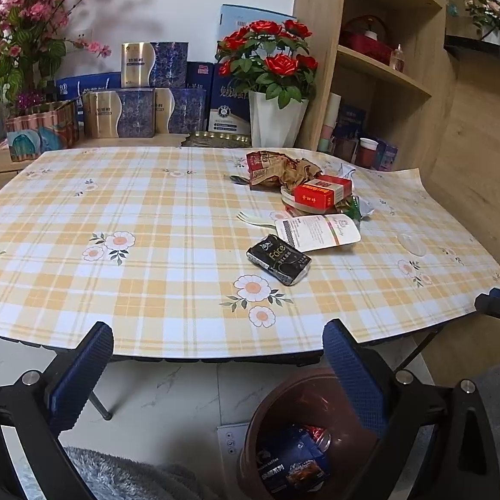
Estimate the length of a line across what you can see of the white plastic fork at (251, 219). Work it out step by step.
Actual size: about 6.0 cm
Opposite edges: (236, 215), (275, 226)
Size in pixels = sqrt((275 - 236)^2 + (226 - 215)^2) = 41 px
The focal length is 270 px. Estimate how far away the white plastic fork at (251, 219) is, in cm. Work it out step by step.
Distance from the camera = focal length * actual size / size in pixels = 270 * 6.0 / 41 = 39.5 cm
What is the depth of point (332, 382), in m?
0.37
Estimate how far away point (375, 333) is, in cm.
24.0
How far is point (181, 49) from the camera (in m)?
0.65
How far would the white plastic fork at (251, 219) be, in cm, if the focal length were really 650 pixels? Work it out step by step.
Distance from the camera = focal length * actual size / size in pixels = 650 * 6.0 / 41 = 95.1 cm
